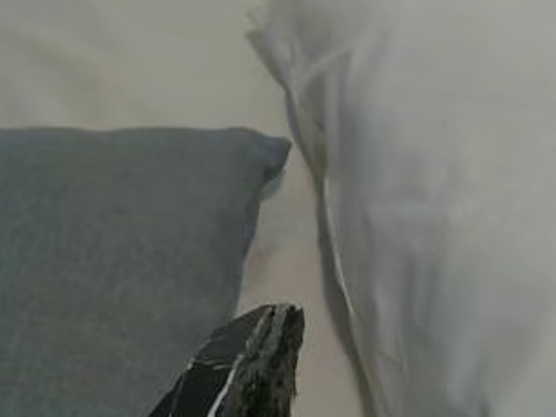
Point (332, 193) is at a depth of 45.4 cm.
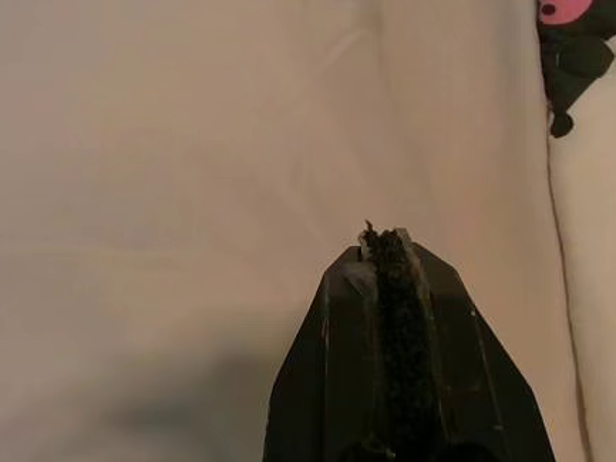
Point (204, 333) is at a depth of 18.8 cm.
